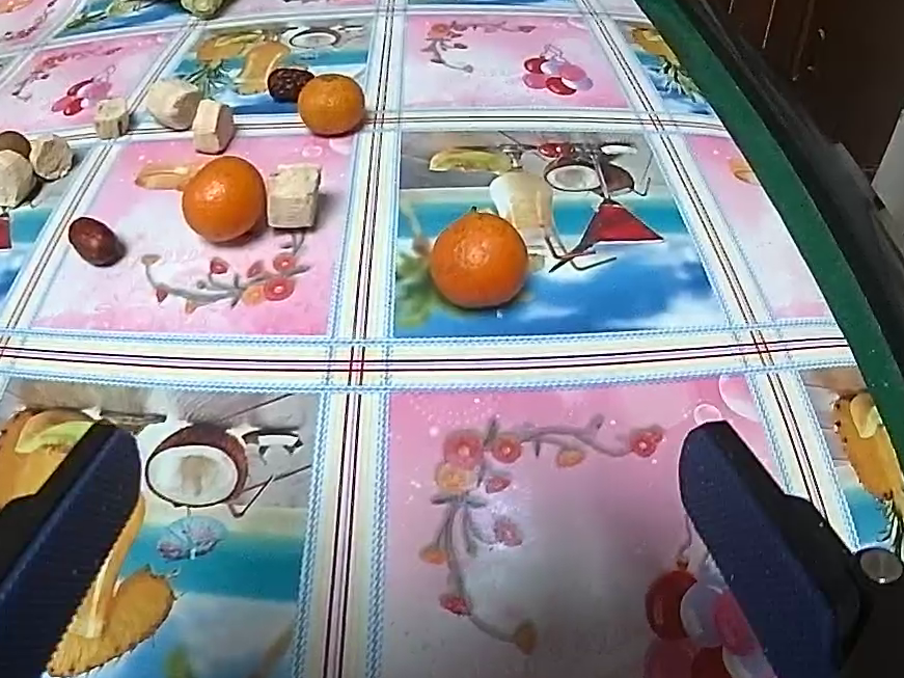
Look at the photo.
I'm curious how wide the orange @ (481,263) is. Answer in centimeters. Reply in plain English. -> The span of the orange @ (481,263) from edge to edge is 3 cm.
Between the orange @ (481,263) and the mandarin @ (331,104), which is nearer the lens? Reply in plain English. -> Looking at the mandarin @ (331,104) and the orange @ (481,263), what sits nearer the lens is the orange.
how far away is the orange @ (481,263) from the mandarin @ (331,104)
Answer in centimeters. Reply in plain English. -> The mandarin @ (331,104) and the orange @ (481,263) are 12 cm apart.
